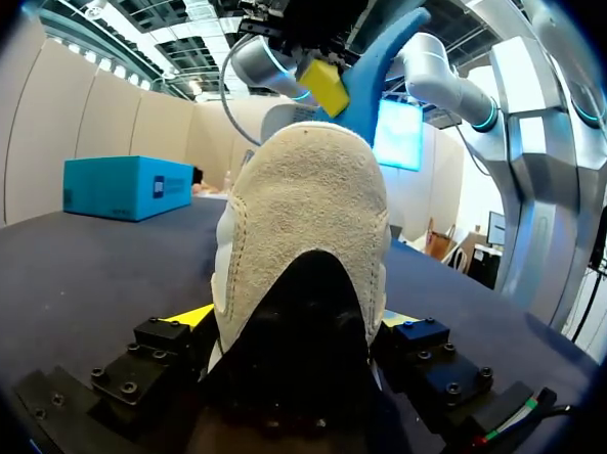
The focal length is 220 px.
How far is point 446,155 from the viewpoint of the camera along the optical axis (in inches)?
87.31

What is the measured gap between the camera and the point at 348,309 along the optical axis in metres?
0.068

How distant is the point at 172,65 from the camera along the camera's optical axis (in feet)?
11.471

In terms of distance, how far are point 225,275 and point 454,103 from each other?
1.931ft

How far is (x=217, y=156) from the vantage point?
93.49 inches

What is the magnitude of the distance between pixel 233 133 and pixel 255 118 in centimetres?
31.9

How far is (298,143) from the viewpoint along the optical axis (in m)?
0.075

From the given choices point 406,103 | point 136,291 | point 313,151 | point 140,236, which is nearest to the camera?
point 313,151

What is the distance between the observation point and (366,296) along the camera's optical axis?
0.078 metres

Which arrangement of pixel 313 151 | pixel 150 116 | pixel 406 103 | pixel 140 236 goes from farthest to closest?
pixel 150 116
pixel 406 103
pixel 140 236
pixel 313 151

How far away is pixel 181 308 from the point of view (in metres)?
0.146

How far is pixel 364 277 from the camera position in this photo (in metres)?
0.078

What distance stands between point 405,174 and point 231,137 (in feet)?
6.649

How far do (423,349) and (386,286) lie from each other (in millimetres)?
198

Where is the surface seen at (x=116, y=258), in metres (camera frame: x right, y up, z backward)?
(-0.230, -0.039, -0.191)

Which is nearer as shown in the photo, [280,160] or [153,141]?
[280,160]

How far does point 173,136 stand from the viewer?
2.177 m

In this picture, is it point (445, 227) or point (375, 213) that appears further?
point (445, 227)

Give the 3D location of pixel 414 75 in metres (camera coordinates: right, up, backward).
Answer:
(0.256, 0.343, -0.354)

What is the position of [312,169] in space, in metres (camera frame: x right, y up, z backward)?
(0.003, 0.021, -0.076)

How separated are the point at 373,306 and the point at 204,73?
19.985ft

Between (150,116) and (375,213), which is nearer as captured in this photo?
(375,213)

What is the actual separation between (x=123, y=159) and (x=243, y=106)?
2321 millimetres
